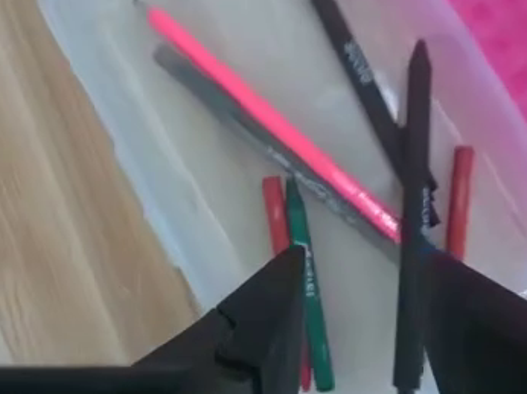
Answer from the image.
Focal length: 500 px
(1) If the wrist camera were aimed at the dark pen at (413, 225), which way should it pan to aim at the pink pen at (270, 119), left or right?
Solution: Left
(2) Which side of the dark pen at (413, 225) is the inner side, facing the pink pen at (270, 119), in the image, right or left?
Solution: Left
